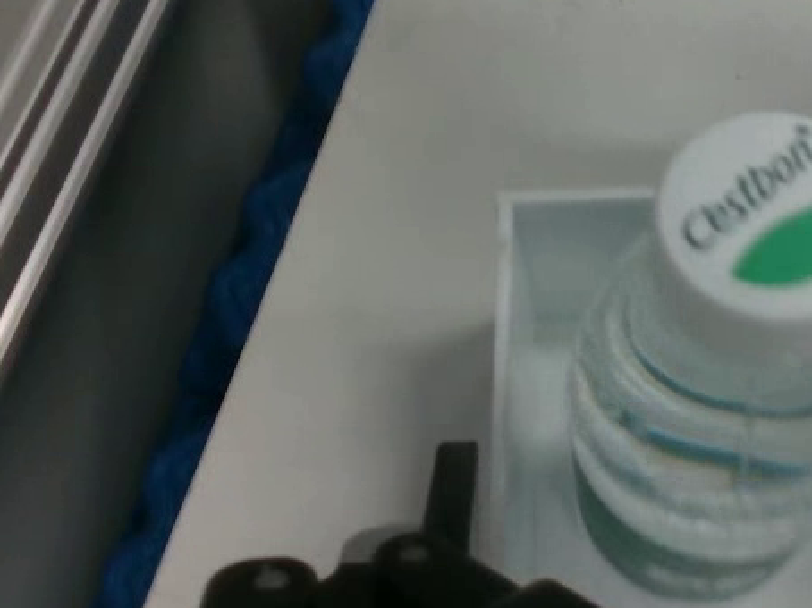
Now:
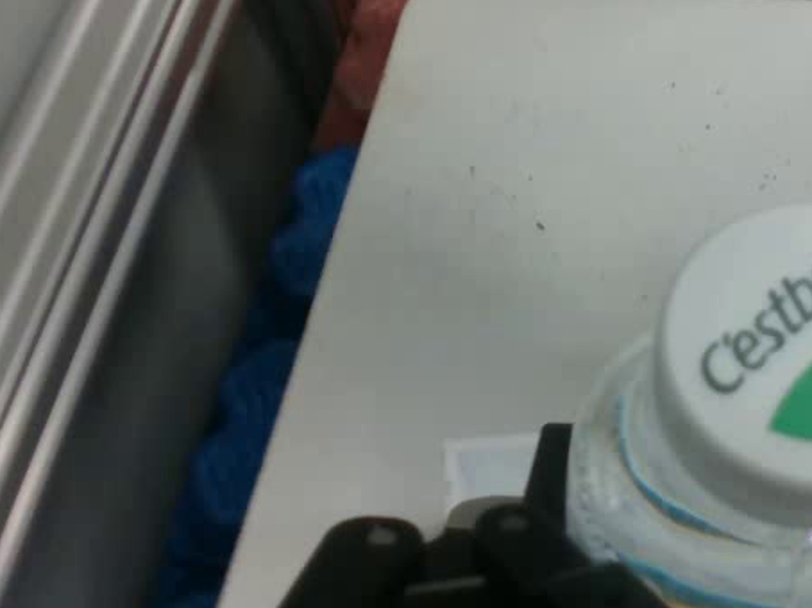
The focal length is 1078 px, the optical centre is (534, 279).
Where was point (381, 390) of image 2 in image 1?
[425, 170]
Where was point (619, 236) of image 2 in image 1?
[711, 9]
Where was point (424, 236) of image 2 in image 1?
[481, 2]
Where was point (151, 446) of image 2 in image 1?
[170, 258]
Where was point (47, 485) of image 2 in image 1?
[47, 268]
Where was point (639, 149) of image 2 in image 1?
out of view
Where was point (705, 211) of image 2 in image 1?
out of view
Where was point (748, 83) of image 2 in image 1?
out of view
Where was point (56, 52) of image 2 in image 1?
out of view
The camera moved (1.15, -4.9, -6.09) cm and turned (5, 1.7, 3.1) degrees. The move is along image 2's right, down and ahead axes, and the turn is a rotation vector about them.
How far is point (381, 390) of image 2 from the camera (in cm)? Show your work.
Match in image 1: (425, 170)
Lens distortion: small
With the camera's turn undone = (425, 170) rotated by (-5, -1.7, -3.1) degrees = (390, 271)
Shift in y = 271 - 390 = -119 px
Pixels from centre = 271 - 279 = -8 px
Depth = (focal length * move down - pixels from centre * move ahead) / shift = (1078 * (-4.9) - (-8) * (-6.09)) / (-119) = (-5282.2 - 48.72) / (-119) = -5330.92 / (-119) = 44.8 cm
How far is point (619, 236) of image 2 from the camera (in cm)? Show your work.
Match in image 1: (711, 9)
Lens distortion: small
With the camera's turn undone = (711, 9) rotated by (-5, -1.7, -3.1) degrees = (663, 100)
Shift in y = 100 - 236 = -136 px
Pixels from centre = 100 - 279 = -179 px
Depth = (focal length * move down - pixels from centre * move ahead) / shift = (1078 * (-4.9) - (-179) * (-6.09)) / (-136) = (-5282.2 - 1090.11) / (-136) = -6372.31 / (-136) = 46.9 cm
